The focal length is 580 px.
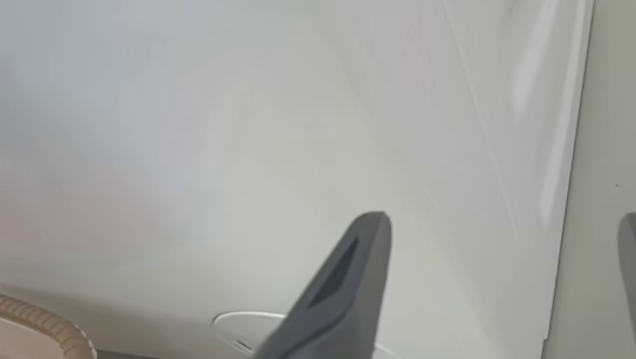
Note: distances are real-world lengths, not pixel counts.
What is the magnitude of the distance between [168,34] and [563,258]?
295 mm

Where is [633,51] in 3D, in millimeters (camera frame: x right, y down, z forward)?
(254, -104, 418)

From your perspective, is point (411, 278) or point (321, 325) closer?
point (321, 325)

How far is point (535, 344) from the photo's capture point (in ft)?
0.946

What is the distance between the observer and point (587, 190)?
364 millimetres

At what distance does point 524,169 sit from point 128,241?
0.160 m

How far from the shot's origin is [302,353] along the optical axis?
0.253 ft

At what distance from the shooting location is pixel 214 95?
13.6 centimetres

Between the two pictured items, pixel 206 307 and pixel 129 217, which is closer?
pixel 129 217

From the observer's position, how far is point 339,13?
0.366 feet

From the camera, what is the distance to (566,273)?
13.21 inches

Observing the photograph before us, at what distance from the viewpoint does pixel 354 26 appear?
0.116 m

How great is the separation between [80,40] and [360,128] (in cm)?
6.1

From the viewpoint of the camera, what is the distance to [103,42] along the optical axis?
0.435 feet

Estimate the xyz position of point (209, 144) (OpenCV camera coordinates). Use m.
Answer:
(-0.026, -0.009, 0.155)

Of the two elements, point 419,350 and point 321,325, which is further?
point 419,350

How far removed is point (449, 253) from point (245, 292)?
9.8 cm

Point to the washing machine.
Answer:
(205, 9)
